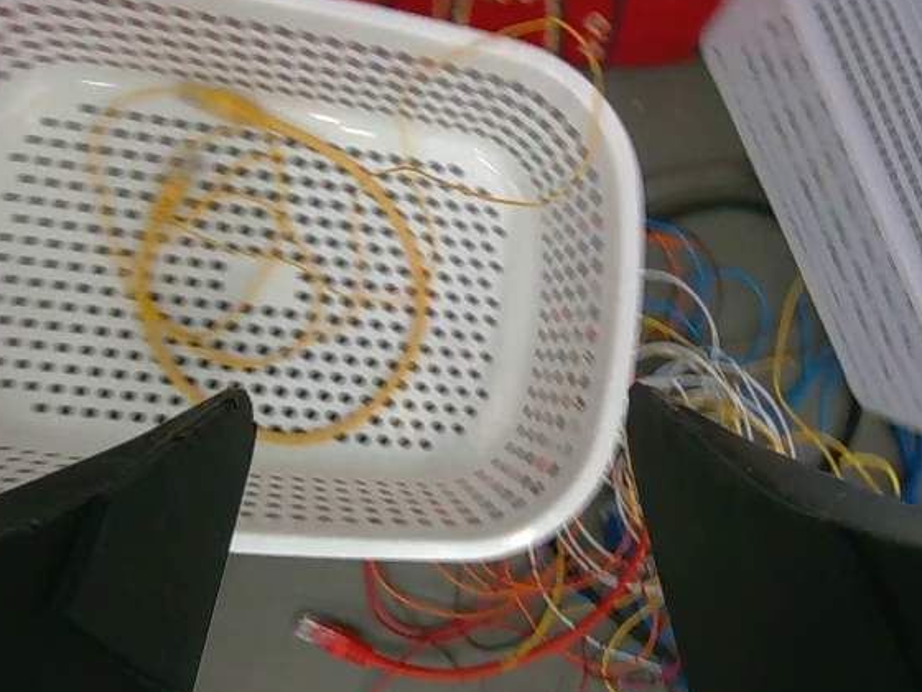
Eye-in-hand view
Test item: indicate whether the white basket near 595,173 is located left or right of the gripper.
Right
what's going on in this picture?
two dark gripper fingers are over a white perforated basket with yellow cable and thin wires in it, with a tangle of colorful wires and another white perforated container next to it.
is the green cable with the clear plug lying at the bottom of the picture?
there's a cable with a plug at the bottom, but it's red, not green.
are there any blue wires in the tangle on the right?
yes, a few
